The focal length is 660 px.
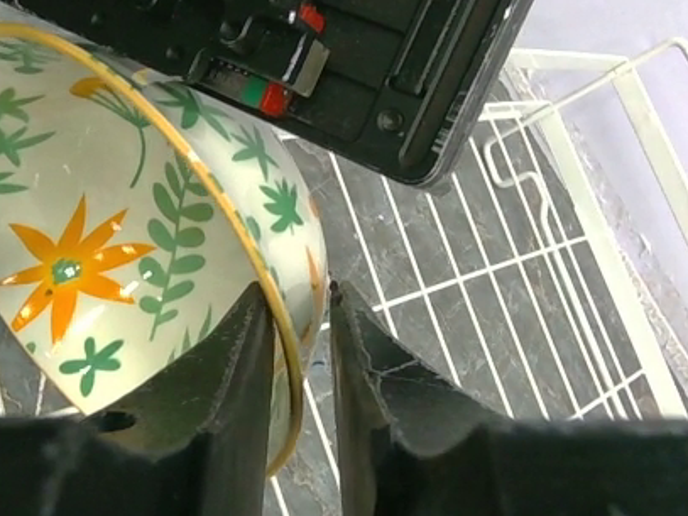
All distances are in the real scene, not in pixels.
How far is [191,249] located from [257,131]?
66mm

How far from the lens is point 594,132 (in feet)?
1.575

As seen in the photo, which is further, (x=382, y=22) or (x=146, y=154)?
(x=146, y=154)

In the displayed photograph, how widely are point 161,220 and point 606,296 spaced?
385 millimetres

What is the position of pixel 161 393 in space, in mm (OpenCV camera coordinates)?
(-23, 17, 84)

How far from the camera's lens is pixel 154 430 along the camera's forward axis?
7.0cm

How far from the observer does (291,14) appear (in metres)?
0.102

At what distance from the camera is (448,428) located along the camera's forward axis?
0.236 ft

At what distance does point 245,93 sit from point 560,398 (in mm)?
357

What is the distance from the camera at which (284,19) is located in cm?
10.2

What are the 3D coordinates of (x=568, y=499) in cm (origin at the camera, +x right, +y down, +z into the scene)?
(1.1, 1.2, 3.3)

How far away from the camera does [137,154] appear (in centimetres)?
18.1

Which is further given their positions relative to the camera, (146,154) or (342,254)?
(342,254)

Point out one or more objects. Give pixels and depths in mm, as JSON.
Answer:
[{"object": "flowered bowl", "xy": [107, 241], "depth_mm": 196}]

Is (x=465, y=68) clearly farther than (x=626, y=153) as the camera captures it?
No

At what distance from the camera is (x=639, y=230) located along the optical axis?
0.488 meters

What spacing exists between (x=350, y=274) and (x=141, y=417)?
268 mm

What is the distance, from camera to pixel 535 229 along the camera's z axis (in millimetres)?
460
